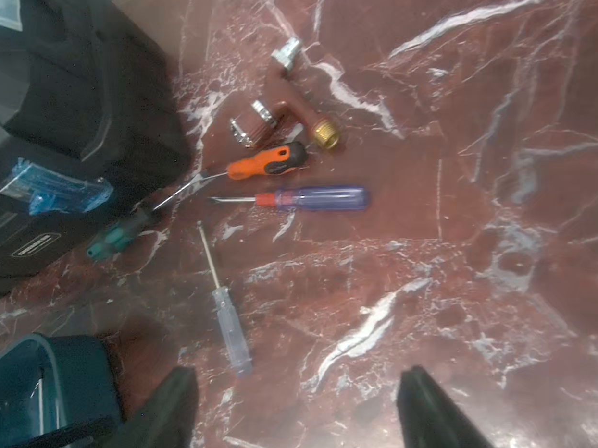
Prompt: What's the lateral misalignment of the orange handle relative to the jaws?
Response: left 14 mm

Prompt: How far does the camera sit from the orange handle?
Response: 291 mm

